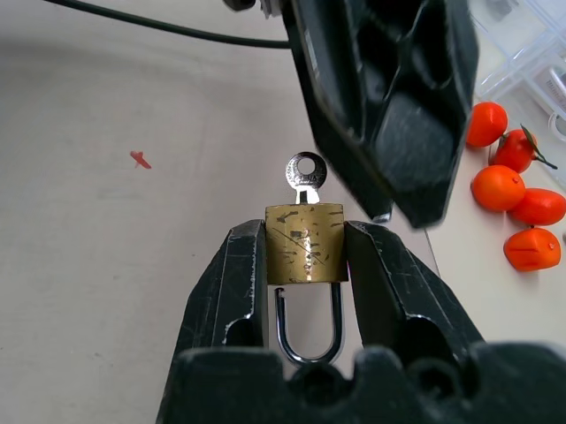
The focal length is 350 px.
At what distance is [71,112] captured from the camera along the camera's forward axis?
208 mm

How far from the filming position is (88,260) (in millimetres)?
182

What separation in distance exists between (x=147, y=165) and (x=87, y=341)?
0.336ft

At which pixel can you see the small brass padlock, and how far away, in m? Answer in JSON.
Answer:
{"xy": [304, 242], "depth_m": 0.099}

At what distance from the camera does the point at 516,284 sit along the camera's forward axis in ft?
0.946

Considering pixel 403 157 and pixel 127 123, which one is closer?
pixel 403 157

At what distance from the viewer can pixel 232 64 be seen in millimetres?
266

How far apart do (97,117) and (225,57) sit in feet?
0.346

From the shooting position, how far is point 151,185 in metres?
0.210

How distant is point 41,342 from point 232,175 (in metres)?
0.137

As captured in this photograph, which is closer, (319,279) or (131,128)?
(319,279)

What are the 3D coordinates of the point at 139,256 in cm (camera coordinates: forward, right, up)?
(19.3, -7.7, -2.6)

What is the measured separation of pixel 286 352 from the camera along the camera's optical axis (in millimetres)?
96

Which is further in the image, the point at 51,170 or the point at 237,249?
the point at 51,170

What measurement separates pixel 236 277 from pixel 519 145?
348 millimetres

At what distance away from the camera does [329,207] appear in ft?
0.338

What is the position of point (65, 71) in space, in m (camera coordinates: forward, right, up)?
(0.215, -0.133, 0.086)

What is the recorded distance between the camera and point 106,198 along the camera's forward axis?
197 millimetres
